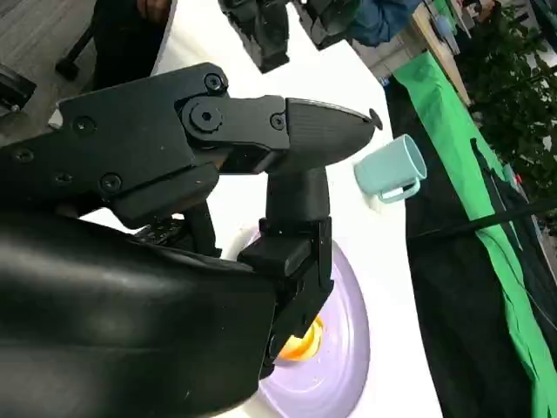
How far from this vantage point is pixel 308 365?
29.4cm

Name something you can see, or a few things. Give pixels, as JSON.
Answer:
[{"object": "plate", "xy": [350, 348]}, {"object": "mug", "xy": [392, 170]}]

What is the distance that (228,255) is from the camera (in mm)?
282

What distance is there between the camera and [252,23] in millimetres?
236
